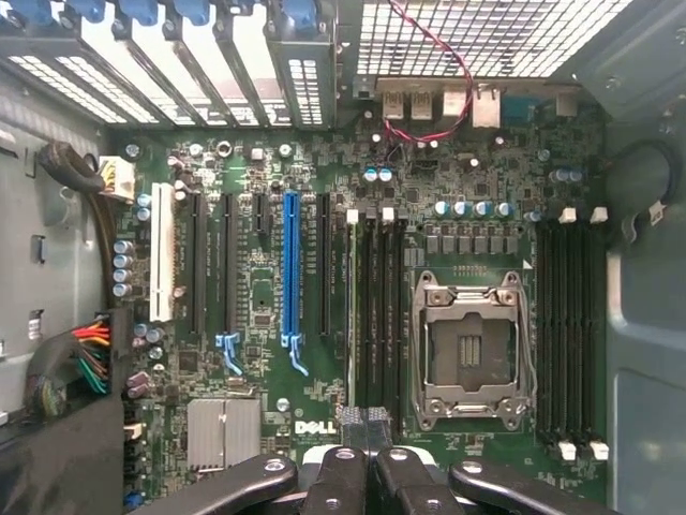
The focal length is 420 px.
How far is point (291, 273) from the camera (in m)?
0.27
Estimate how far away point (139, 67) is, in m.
0.20
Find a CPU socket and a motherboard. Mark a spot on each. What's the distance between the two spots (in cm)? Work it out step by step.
CPU socket: pixel (470, 346), depth ≈ 27.5 cm
Motherboard: pixel (308, 274), depth ≈ 27.8 cm
Offset across the image ≈ 11.6 cm
Depth offset = 27.8 - 27.5 = 0.3 cm
Straight-line distance = sqrt(offset across the image^2 + depth offset^2) = sqrt(11.6^2 + 0.3^2) = 11.6 cm
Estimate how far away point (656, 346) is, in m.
0.24
